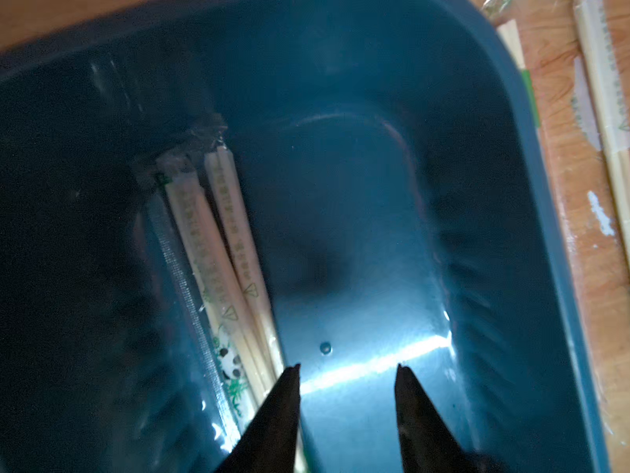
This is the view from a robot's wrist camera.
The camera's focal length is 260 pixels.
**Question:** What is the depth value of pixel (x=476, y=15) (cm)? Round it.
**Answer:** 6 centimeters

**Question:** How much distance separates the camera from pixel (x=405, y=356) (cm)? Round it.
**Answer:** 14 centimeters

**Question:** Check whether pixel (x=290, y=141) lies at a greater depth than pixel (x=173, y=78). Reply YES or NO.
**Answer:** YES

